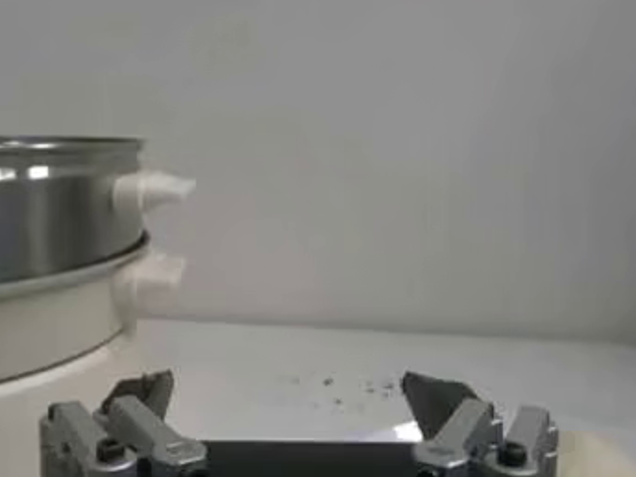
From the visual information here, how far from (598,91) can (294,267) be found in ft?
1.214

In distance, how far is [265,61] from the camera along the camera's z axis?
0.662m

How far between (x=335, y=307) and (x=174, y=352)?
19.1 cm

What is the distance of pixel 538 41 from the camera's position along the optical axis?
65.6 cm

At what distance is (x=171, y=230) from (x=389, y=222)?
25.0cm

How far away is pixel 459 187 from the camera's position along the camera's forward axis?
0.687 m

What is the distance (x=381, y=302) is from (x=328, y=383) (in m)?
0.162

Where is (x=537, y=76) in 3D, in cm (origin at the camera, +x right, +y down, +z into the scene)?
(22.7, -16.9, 66.4)

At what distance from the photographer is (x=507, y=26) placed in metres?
0.654

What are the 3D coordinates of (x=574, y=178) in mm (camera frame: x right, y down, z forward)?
(273, -64, 685)

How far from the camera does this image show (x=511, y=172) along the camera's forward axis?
684mm

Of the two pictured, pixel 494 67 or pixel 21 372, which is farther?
pixel 494 67

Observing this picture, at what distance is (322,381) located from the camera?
58.0 cm

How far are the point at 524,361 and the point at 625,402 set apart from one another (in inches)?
4.02

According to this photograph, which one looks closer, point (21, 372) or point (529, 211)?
point (21, 372)

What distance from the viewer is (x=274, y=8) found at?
25.62 inches

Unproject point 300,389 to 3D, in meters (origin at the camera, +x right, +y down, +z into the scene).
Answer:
(-0.017, 0.139, 0.564)

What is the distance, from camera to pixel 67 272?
0.336 metres

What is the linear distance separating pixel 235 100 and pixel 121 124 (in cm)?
13.6

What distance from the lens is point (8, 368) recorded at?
32.6 cm
